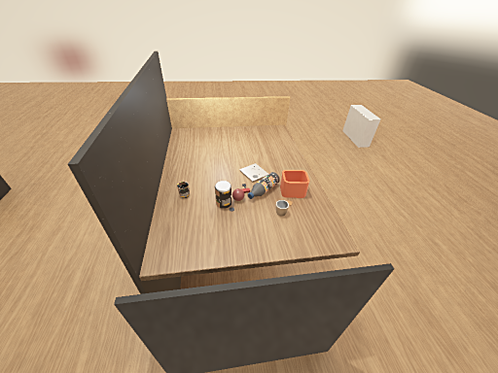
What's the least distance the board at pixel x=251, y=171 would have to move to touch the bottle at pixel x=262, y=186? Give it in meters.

Approximately 0.032 meters.

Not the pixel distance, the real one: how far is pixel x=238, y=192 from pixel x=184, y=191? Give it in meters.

Approximately 0.254 meters.

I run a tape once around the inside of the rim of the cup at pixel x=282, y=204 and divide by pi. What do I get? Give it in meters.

Approximately 0.050 meters.

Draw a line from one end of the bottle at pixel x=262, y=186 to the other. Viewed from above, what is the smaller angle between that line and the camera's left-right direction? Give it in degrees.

Approximately 49 degrees.

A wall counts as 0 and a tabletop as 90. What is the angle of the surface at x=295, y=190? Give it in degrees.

Approximately 0 degrees.

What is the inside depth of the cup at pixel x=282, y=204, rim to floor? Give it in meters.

Approximately 0.047 meters.

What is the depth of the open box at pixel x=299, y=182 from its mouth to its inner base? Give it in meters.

Approximately 0.086 meters.

